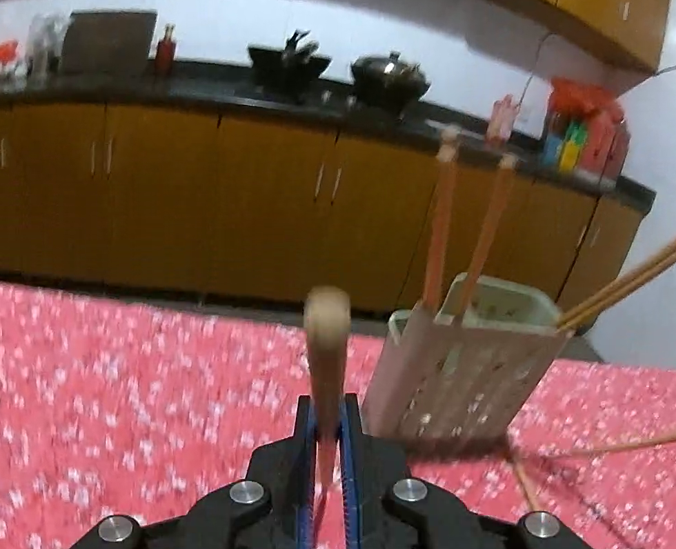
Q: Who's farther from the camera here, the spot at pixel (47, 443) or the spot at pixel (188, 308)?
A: The spot at pixel (188, 308)
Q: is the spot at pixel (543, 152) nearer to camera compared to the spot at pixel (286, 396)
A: No
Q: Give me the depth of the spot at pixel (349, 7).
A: Roughly 1.61 m
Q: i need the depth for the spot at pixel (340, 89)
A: Roughly 1.76 m
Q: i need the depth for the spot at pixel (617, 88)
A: Roughly 1.85 m
